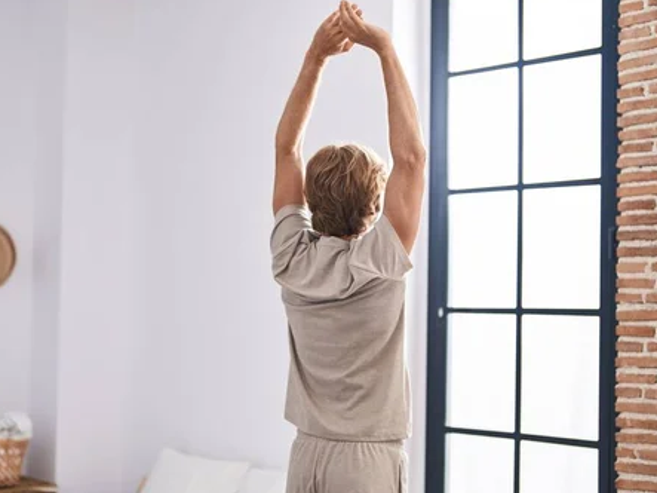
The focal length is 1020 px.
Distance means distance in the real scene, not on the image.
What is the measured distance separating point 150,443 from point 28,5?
237 centimetres

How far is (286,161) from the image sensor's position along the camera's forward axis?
88.7 inches

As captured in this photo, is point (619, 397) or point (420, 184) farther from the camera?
point (619, 397)

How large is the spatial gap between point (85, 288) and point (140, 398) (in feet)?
2.04

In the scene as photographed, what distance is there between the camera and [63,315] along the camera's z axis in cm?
497

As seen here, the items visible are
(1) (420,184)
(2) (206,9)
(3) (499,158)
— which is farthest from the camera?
(2) (206,9)

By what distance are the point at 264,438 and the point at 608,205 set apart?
179 cm

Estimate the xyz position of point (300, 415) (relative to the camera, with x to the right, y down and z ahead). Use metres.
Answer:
(-0.06, 0.35, 2.13)

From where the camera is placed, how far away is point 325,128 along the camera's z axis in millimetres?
4286

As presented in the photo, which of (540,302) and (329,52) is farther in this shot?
(540,302)

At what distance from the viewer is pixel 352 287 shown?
205 cm

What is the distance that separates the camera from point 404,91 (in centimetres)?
212

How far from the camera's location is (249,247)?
459 cm

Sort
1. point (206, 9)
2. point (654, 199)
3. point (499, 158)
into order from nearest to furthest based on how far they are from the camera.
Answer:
point (654, 199) < point (499, 158) < point (206, 9)

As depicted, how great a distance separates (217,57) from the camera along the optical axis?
190 inches

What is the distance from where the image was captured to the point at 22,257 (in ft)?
17.1

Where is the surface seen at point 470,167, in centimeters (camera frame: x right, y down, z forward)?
(57, -32, 415)

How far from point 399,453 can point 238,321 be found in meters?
2.60

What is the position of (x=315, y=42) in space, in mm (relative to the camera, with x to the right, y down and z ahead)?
(-30, -446, 2241)

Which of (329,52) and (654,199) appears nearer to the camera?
(329,52)

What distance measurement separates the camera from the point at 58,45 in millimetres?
5116

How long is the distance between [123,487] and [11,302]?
3.64 feet

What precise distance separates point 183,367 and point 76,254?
0.79 m
